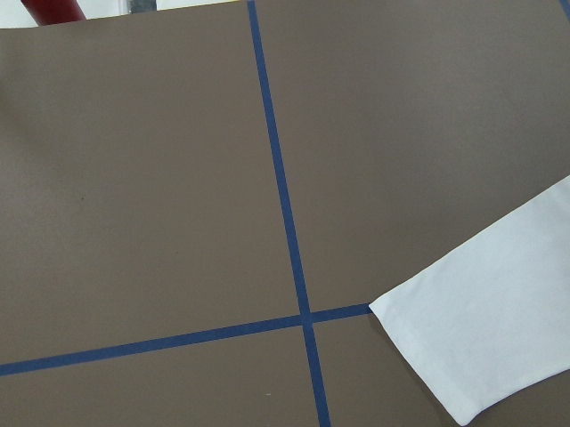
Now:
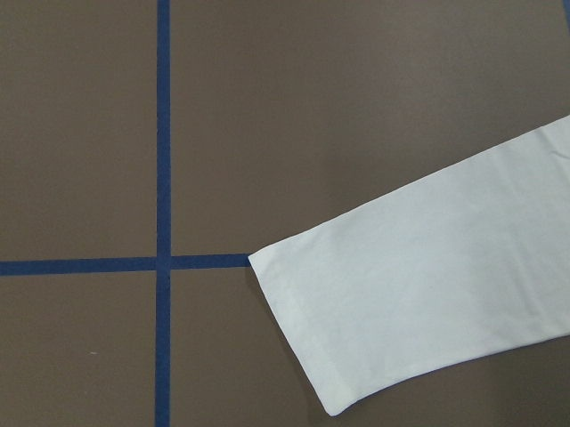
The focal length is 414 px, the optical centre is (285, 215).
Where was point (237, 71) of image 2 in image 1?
[333, 165]
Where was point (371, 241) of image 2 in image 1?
[465, 279]
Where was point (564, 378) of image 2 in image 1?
out of view
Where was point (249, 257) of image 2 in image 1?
[370, 305]
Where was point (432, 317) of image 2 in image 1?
[530, 335]
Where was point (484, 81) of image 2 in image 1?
[530, 134]
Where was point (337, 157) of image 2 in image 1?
[423, 216]
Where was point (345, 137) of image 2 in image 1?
[425, 199]
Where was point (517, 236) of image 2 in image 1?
out of view
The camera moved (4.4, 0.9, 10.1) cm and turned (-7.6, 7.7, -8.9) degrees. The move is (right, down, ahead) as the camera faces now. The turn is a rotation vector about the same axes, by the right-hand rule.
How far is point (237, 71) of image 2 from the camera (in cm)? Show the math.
Match in image 1: (333, 165)
Lens distortion: small
With the camera's turn undone = (333, 165) rotated by (7.6, -7.7, 8.9) degrees = (289, 113)
Parallax in x = 289 - 237 = 52 px
Pixels from centre = 289 - 285 = 4 px
Depth = (focal length * move right - pixels from centre * move ahead) / parallax = (414 * 4.4 - 4 * 10.1) / 52 = (1821.6 - 40.4) / 52 = 1781.2 / 52 = 34.3 cm
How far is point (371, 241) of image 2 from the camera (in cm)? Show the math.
Match in image 1: (465, 279)
Lens distortion: small
With the camera's turn undone = (465, 279) rotated by (7.6, -7.7, 8.9) degrees = (393, 243)
Parallax in x = 393 - 371 = 22 px
Pixels from centre = 393 - 285 = 108 px
Depth = (focal length * move right - pixels from centre * move ahead) / parallax = (414 * 4.4 - 108 * 10.1) / 22 = (1821.6 - 1090.8) / 22 = 730.8 / 22 = 33.2 cm
